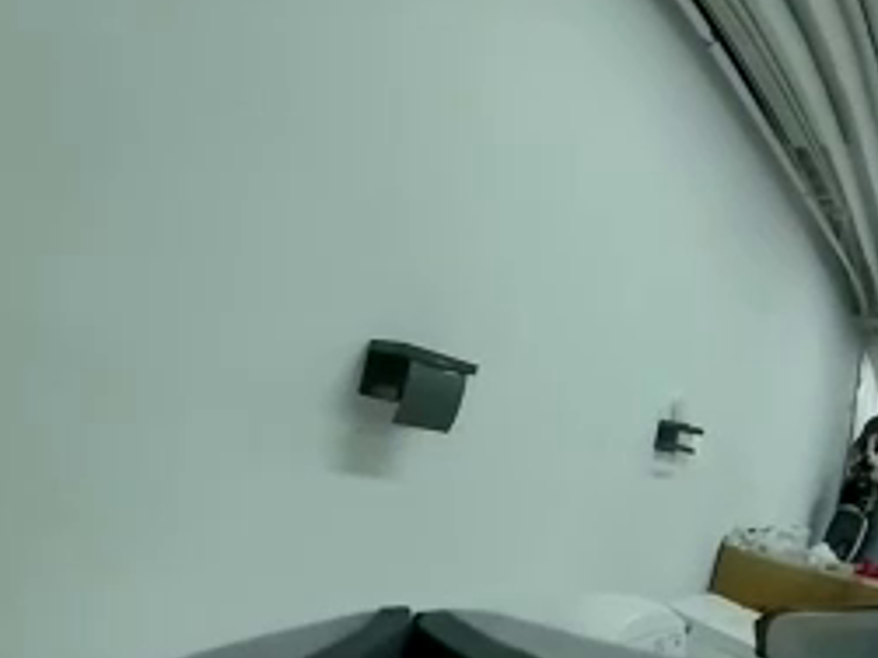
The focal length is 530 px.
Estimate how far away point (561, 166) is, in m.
1.218
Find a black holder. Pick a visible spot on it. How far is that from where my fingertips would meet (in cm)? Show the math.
Where the fingertips would meet: pixel (450, 603), depth ~ 11.0 cm
Black holder: pixel (421, 383), depth ~ 86.9 cm
Forward = object depth - fingertip depth = 86.9 - 11.0 = 75.9 cm
Right of the fingertips ~ 0.4 cm
Down from the fingertips ~ -1.5 cm
Straight-line distance = sqrt(forward**2 + right**2 + down**2) = sqrt(75.9**2 + 0.4**2 + (-1.5)**2) = 75.9 cm
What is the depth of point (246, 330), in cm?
78.4
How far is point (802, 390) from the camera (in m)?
2.852
